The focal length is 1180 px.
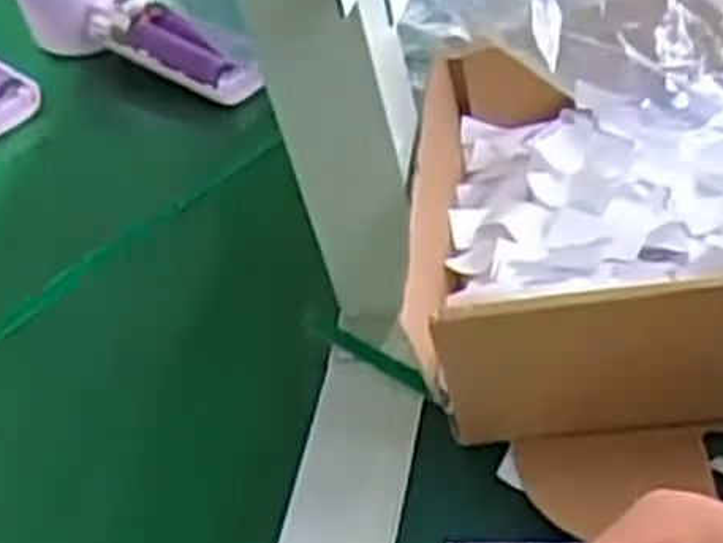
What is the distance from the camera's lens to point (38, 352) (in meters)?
0.670

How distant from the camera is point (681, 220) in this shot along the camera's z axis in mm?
441

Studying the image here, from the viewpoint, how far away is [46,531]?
0.711 m

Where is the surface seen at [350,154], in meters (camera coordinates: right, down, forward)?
(-0.002, -0.042, 0.435)

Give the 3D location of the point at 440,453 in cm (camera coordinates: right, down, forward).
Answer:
(2.9, 6.5, 42.4)

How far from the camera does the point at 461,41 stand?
0.474m

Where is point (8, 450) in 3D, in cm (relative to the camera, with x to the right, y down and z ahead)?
(-18.7, 9.9, 69.9)

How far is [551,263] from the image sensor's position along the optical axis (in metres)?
0.429

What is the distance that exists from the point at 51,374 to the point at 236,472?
10.9cm

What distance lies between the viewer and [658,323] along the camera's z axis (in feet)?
1.209

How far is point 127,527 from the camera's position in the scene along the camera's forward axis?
70.7 cm

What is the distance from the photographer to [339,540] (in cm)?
40.7

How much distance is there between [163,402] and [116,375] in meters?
0.028

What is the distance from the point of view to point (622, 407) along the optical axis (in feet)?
1.317
